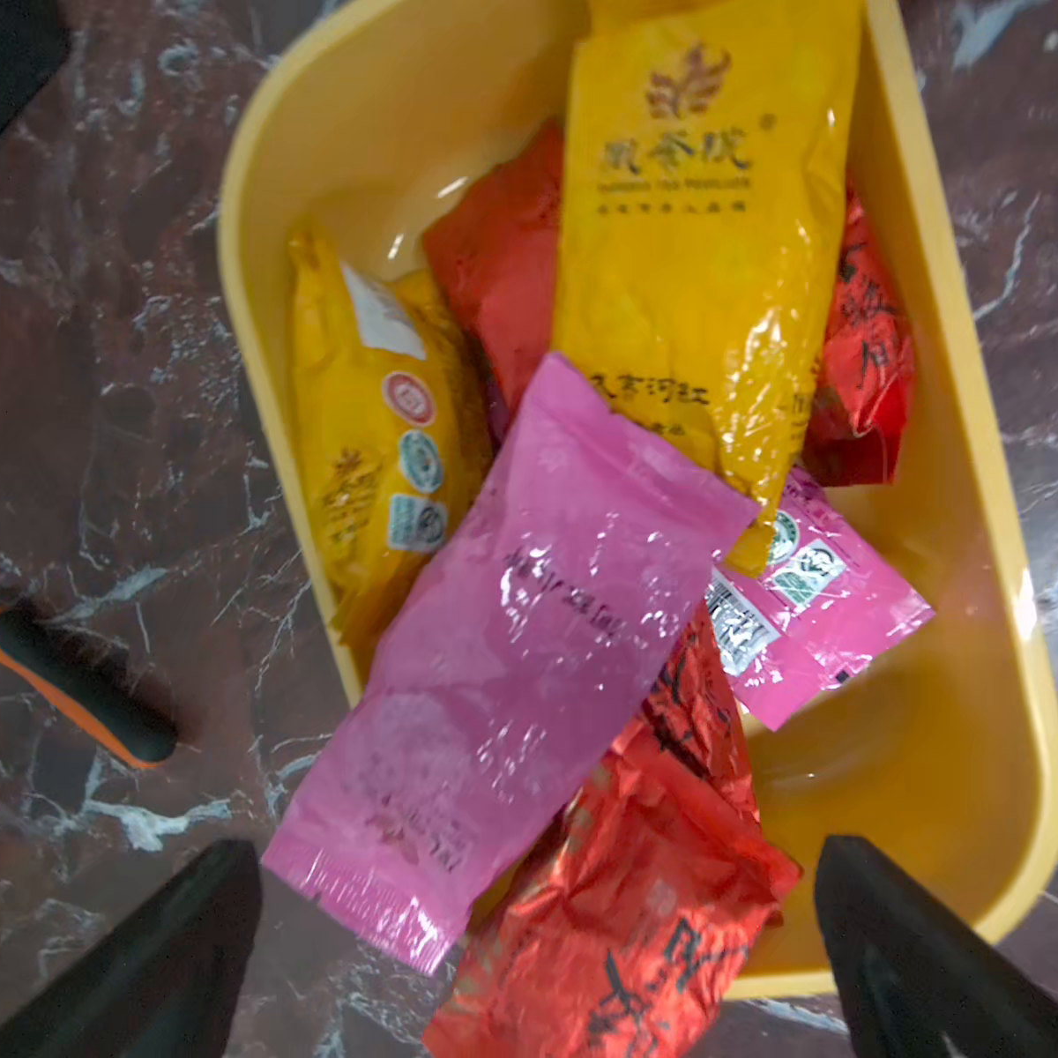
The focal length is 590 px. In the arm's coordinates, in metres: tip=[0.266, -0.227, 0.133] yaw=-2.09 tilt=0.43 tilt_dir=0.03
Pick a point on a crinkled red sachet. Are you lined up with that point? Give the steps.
Crinkled red sachet: pixel (627, 915)
Spot straight below the gripper: (571, 760)
Gap right in the image ~ 0.012 m
Gap up in the image ~ -0.035 m
Image right, in the arm's axes = (cos(yaw), sin(yaw)) = (cos(-2.09), sin(-2.09)) = (-0.496, -0.868)
Image up, in the arm's axes = (-sin(yaw), cos(yaw)) = (0.868, -0.496)
Move = gap right * image right + gap up * image up = 0.012 * (-0.496, -0.868) + (-0.035) * (0.868, -0.496) = (-0.036, 0.007) m
Goal = tip + move = (0.266, -0.227) + (-0.036, 0.007) = (0.230, -0.220) m
Distance to move = sqrt((-0.036)**2 + 0.007**2) = 0.037 m
Lined up (within 0.02 m)? 0.037 >= 0.02, so no
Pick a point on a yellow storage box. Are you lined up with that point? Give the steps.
Yellow storage box: pixel (1002, 515)
Spot straight below the gripper: (571, 760)
Gap right in the image ~ 0.085 m
Gap up in the image ~ 0.049 m
Image right, in the arm's axes = (cos(yaw), sin(yaw)) = (cos(-2.09), sin(-2.09)) = (-0.496, -0.868)
Image up, in the arm's axes = (-sin(yaw), cos(yaw)) = (0.868, -0.496)
Move = gap right * image right + gap up * image up = 0.085 * (-0.496, -0.868) + 0.049 * (0.868, -0.496) = (0.000, -0.098) m
Goal = tip + move = (0.266, -0.227) + (0.000, -0.098) = (0.266, -0.325) m
Distance to move = sqrt(0.000**2 + (-0.098)**2) = 0.098 m
Lined up (within 0.02 m)? 0.098 >= 0.02, so no
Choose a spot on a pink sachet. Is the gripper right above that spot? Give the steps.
Pink sachet: pixel (513, 640)
Spot straight below the gripper: (571, 760)
Gap right in the image ~ -0.012 m
Gap up in the image ~ 0.025 m
Image right, in the arm's axes = (cos(yaw), sin(yaw)) = (cos(-2.09), sin(-2.09)) = (-0.496, -0.868)
Image up, in the arm's axes = (-sin(yaw), cos(yaw)) = (0.868, -0.496)
Move = gap right * image right + gap up * image up = -0.012 * (-0.496, -0.868) + 0.025 * (0.868, -0.496) = (0.028, -0.002) m
Goal = tip + move = (0.266, -0.227) + (0.028, -0.002) = (0.294, -0.229) m
Distance to move = sqrt(0.028**2 + (-0.002)**2) = 0.028 m
Lined up (within 0.02 m)? 0.028 >= 0.02, so no
